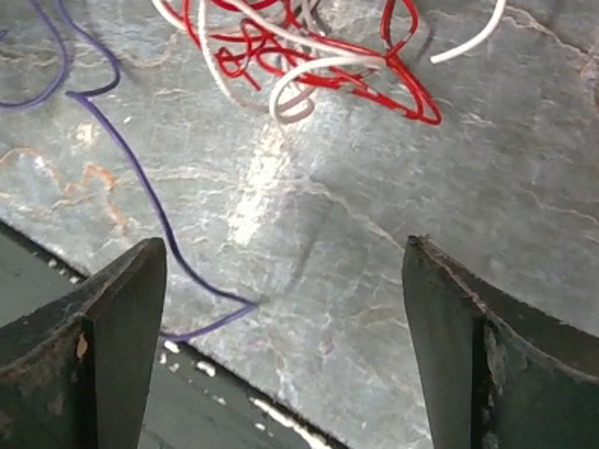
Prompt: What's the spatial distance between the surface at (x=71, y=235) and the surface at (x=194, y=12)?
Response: 96 mm

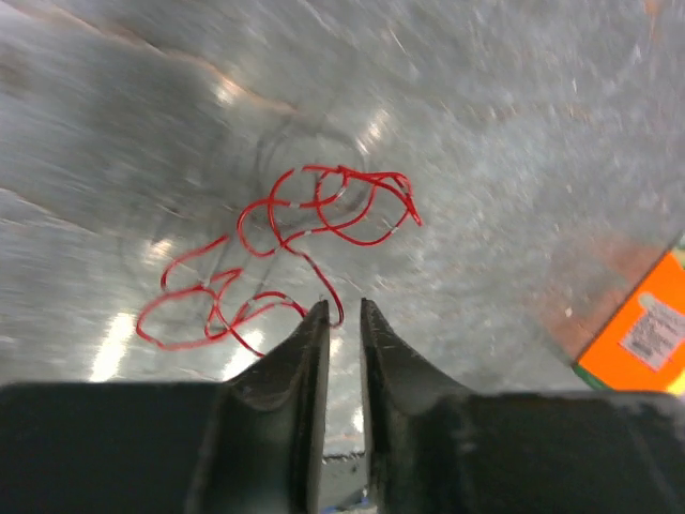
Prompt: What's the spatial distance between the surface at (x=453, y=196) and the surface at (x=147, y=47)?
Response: 132 mm

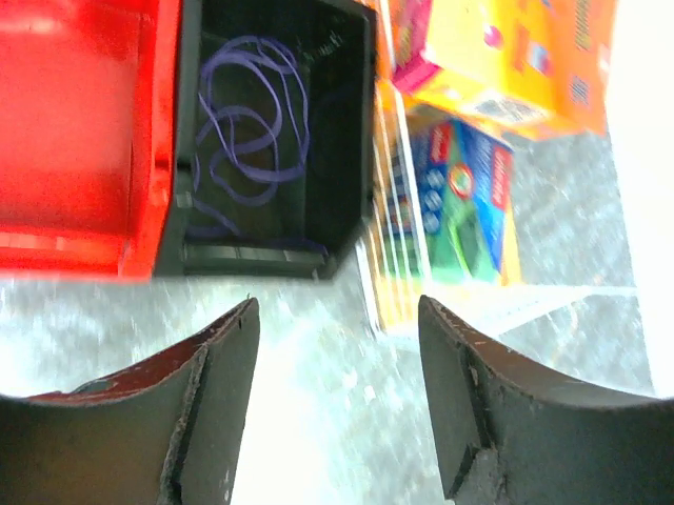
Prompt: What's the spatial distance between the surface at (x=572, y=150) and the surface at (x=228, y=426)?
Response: 563 mm

